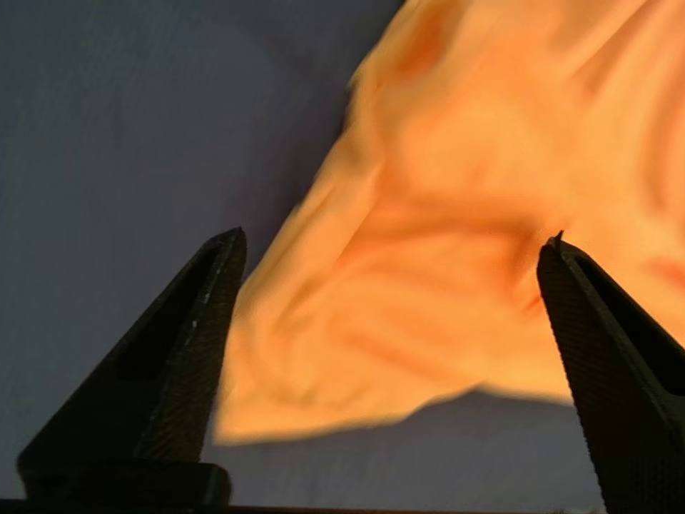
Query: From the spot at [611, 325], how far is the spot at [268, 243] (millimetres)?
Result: 129 mm
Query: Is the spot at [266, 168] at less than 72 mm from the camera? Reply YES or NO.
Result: NO
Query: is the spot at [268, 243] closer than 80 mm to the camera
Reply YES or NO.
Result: NO
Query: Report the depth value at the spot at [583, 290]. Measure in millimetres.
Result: 91 mm
